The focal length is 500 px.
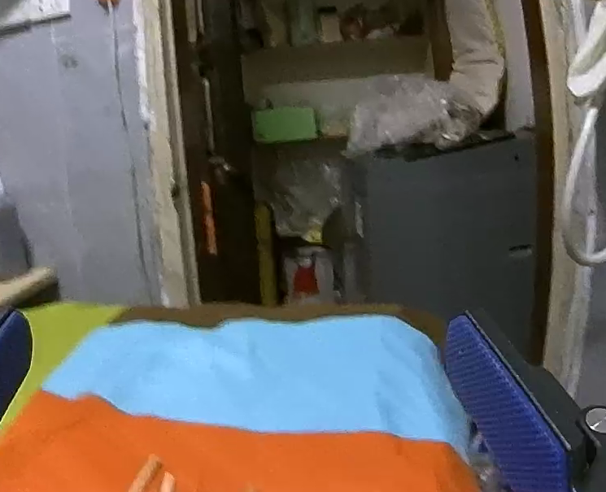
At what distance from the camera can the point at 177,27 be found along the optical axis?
2.674 feet

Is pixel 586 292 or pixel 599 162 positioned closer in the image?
pixel 599 162

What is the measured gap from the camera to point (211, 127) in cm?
155.7

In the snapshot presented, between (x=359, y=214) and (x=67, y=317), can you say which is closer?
(x=67, y=317)

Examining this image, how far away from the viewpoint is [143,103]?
0.778 m

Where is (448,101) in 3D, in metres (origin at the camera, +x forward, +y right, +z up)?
(1.201, 0.379, 0.354)

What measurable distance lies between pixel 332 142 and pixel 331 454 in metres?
1.754

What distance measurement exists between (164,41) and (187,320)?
488mm

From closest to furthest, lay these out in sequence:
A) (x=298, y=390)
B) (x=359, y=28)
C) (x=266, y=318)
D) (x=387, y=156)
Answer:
(x=298, y=390) < (x=266, y=318) < (x=387, y=156) < (x=359, y=28)

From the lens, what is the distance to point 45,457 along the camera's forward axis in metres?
0.325

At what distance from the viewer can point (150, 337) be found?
1.683 ft

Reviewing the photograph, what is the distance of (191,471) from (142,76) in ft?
2.139

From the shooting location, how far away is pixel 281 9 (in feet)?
6.281

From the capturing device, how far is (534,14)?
0.777 metres

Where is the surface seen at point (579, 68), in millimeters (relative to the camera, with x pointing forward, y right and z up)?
(634, 425, 242)

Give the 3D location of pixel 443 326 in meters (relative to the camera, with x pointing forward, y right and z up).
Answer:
(0.582, 0.170, -0.099)

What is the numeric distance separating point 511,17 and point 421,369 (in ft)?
4.047

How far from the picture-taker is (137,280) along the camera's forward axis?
854 mm

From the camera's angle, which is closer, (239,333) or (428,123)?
(239,333)

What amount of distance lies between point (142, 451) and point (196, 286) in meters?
0.561

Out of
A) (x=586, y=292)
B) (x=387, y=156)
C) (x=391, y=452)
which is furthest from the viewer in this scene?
(x=387, y=156)

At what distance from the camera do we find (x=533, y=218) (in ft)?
3.873

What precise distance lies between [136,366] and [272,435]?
16.5 centimetres
